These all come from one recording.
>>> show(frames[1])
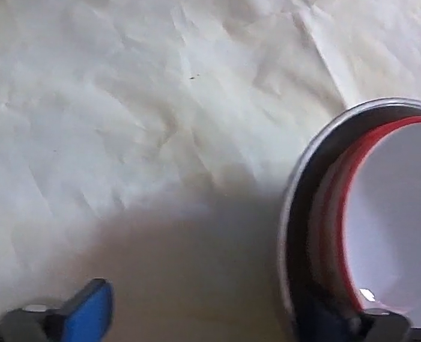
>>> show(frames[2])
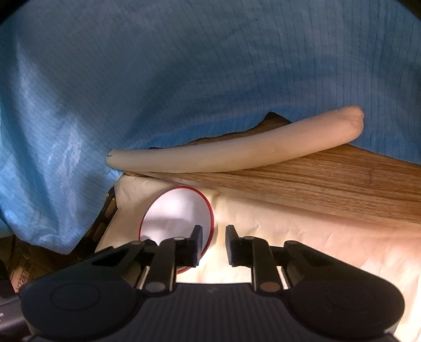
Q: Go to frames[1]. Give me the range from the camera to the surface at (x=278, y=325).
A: Around 7.3 in.
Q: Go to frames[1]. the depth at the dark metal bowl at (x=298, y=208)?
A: Around 5.9 in.
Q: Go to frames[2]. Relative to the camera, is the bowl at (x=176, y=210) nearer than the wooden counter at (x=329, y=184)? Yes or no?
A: No.
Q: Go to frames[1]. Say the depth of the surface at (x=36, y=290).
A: Around 6.7 in.
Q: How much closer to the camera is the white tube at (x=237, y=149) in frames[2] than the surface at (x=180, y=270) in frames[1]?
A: 2.2 in.
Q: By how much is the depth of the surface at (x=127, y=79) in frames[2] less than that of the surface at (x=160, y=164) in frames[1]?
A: 1.9 in.
